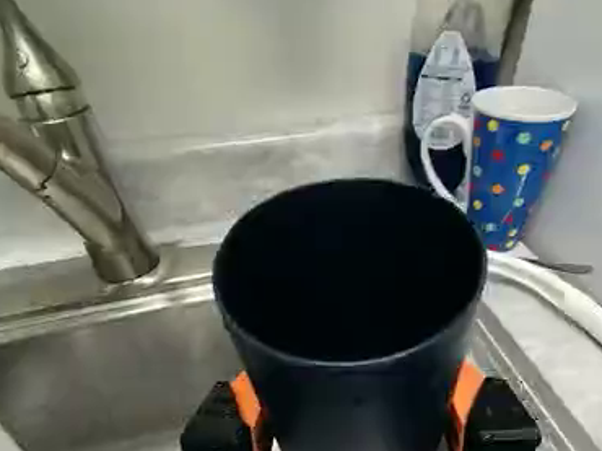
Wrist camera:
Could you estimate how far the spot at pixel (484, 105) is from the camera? 13.5 inches
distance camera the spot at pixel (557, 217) 14.1 inches
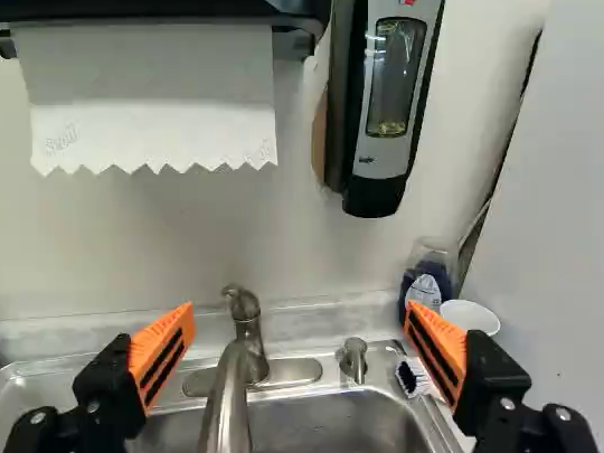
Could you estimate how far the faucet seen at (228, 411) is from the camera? 9.6 inches
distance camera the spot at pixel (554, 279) 13.7 inches
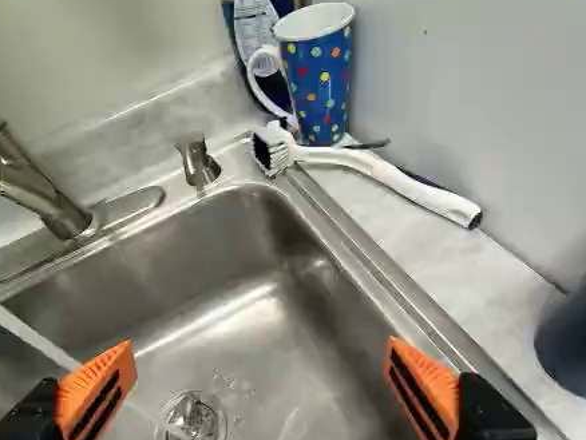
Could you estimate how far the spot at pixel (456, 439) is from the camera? 4.4 inches
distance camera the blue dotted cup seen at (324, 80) 15.9 inches
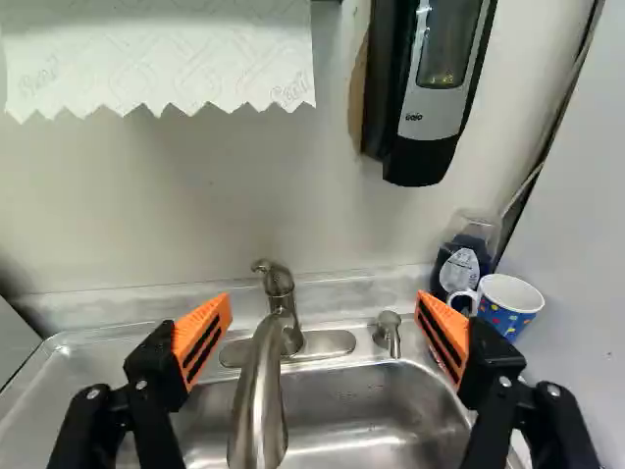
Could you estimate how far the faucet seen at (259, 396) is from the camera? 7.8 inches
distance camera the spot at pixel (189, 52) 6.1 inches
